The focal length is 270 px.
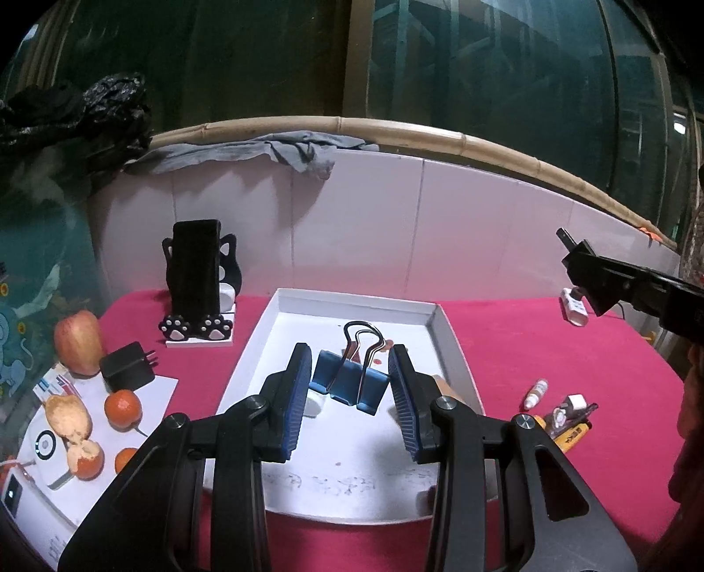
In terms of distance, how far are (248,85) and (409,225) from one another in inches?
17.22

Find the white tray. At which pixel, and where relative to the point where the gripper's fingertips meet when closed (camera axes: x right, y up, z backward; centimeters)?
(352,304), offset (0.7, 1.0, -27.8)

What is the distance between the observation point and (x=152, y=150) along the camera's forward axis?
0.296m

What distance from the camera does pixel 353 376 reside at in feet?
0.367

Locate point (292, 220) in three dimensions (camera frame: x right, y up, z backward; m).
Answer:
(-0.084, 0.102, -0.397)

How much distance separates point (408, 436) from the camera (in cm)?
7.5

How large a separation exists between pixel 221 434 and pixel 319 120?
419mm

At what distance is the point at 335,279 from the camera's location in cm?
45.2

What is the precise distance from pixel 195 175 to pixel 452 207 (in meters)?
0.416

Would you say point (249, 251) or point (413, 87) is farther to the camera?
point (413, 87)

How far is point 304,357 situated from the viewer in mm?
107

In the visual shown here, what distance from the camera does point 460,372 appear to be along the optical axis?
298 millimetres

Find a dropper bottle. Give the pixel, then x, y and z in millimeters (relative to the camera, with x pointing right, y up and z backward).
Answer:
(537, 392), at (244, -135, -268)

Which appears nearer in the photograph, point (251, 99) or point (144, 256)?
point (144, 256)

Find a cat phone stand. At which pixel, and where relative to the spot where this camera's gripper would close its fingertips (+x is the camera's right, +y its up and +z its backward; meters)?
(198, 273), offset (-0.205, 0.055, -0.201)

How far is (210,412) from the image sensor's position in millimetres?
242

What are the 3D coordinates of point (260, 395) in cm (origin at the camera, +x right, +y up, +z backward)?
(-2.9, -3.5, -8.1)

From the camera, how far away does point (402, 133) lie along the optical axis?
38.0 centimetres

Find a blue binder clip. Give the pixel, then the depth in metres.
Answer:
(348, 385), 0.112 metres

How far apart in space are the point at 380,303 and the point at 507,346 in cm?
22.4

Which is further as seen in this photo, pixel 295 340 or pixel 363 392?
pixel 295 340
